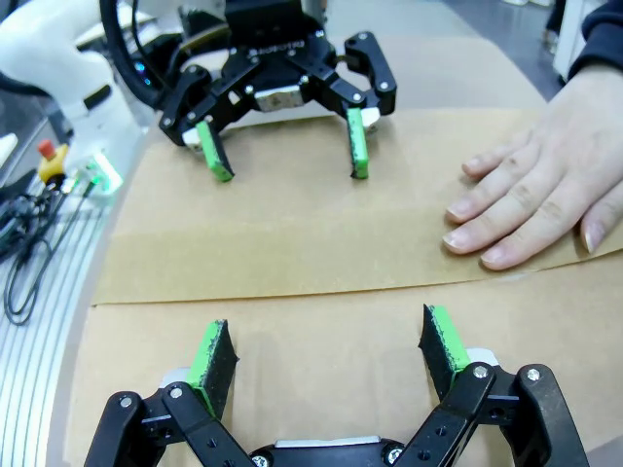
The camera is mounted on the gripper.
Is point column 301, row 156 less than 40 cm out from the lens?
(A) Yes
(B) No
(A) Yes
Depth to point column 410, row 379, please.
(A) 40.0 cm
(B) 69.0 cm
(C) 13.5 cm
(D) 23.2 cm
(C) 13.5 cm
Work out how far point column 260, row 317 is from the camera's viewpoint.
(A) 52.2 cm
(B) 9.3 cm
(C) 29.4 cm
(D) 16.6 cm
(D) 16.6 cm
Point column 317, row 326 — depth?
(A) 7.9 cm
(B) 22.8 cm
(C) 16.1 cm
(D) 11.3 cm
(C) 16.1 cm
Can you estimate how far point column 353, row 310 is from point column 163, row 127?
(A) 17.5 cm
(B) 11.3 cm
(A) 17.5 cm
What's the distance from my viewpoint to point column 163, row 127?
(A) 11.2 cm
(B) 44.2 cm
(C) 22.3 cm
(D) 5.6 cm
(C) 22.3 cm
